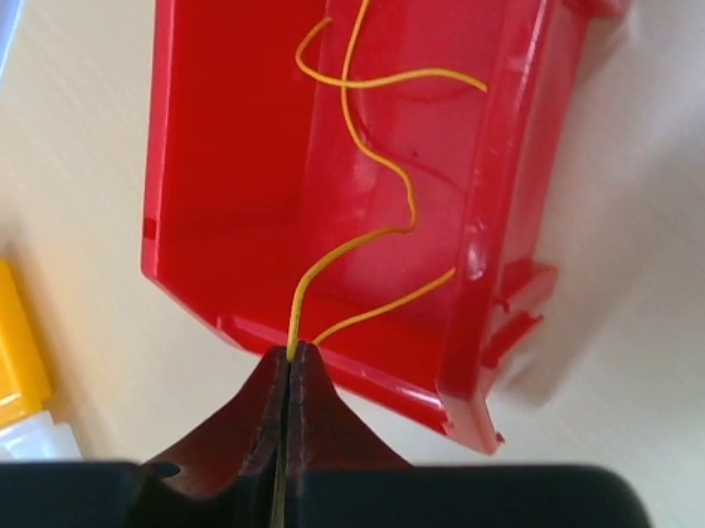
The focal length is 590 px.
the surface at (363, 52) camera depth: 22.9cm
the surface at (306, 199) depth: 25.0cm
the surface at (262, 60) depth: 21.3cm
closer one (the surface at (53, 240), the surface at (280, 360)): The surface at (280, 360)
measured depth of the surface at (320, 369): 12.5cm
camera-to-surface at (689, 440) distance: 19.5cm
